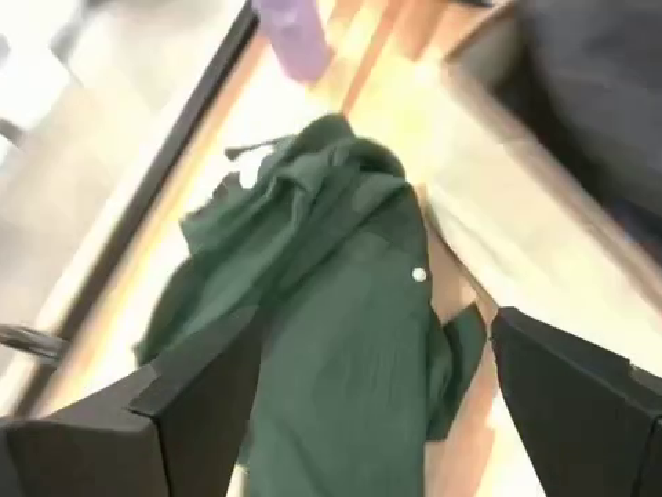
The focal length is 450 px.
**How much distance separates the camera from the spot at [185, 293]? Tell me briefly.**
The spot at [185, 293] sits 0.373 m from the camera.

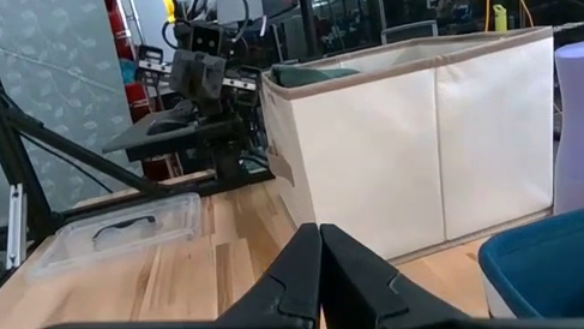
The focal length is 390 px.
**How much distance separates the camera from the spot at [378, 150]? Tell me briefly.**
The spot at [378, 150] sits 0.378 m from the camera.

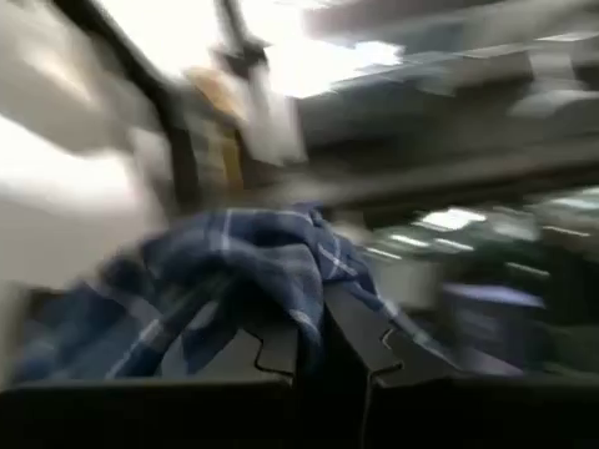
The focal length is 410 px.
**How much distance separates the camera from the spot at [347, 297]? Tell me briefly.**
The spot at [347, 297] sits 0.092 m from the camera.

